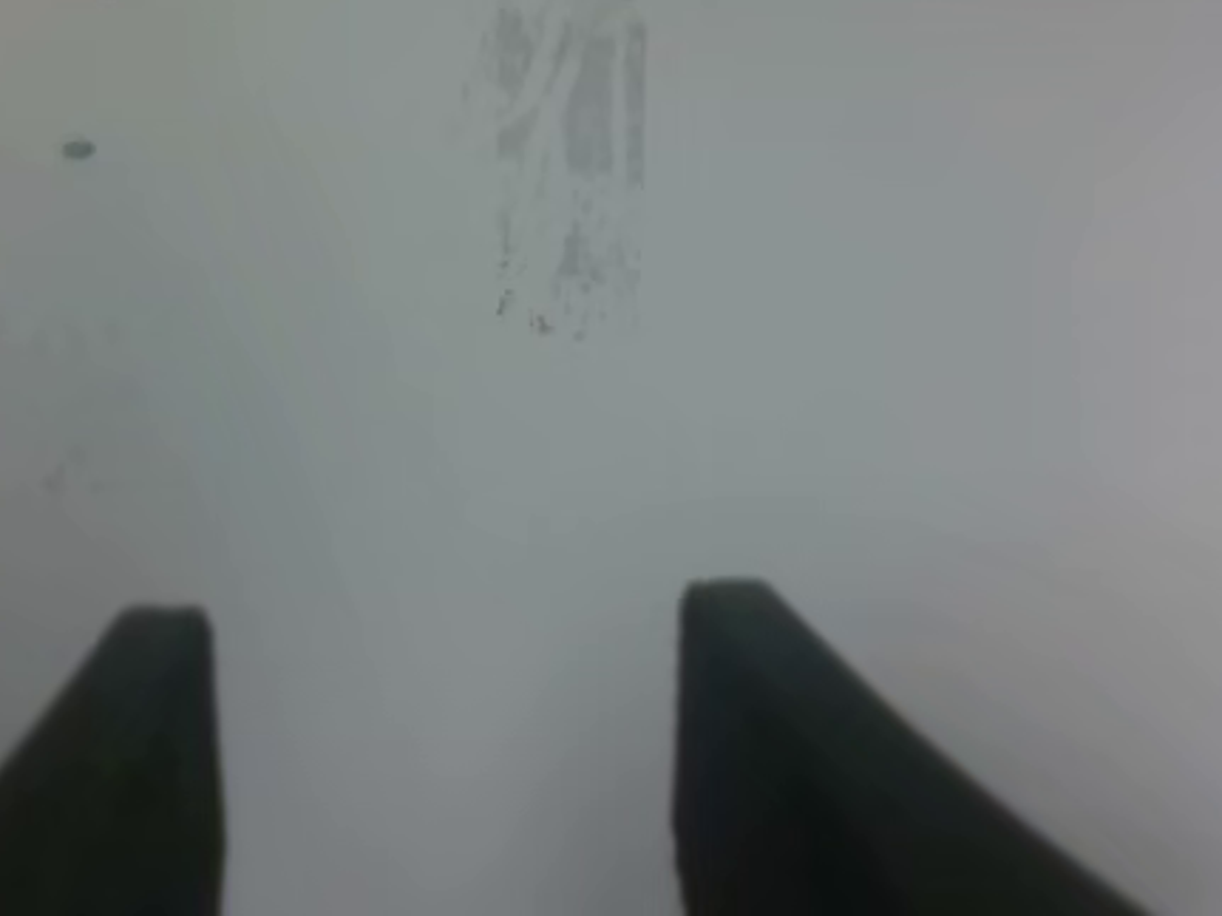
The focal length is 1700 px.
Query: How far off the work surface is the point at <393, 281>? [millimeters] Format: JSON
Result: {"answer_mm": 0}
